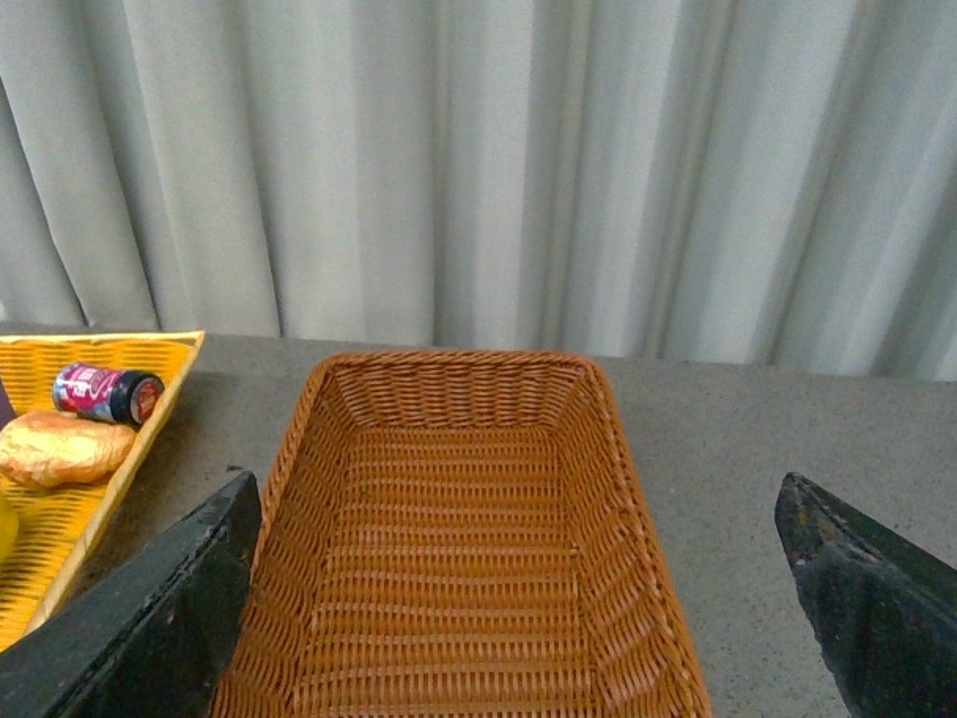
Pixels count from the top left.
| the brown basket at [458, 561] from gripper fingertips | 13 in |
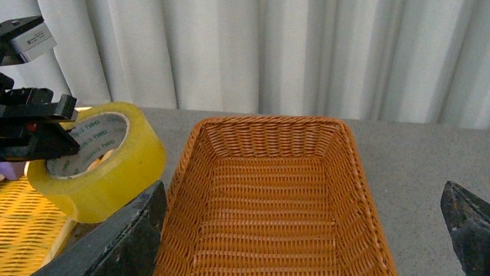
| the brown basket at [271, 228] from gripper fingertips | 13 in |
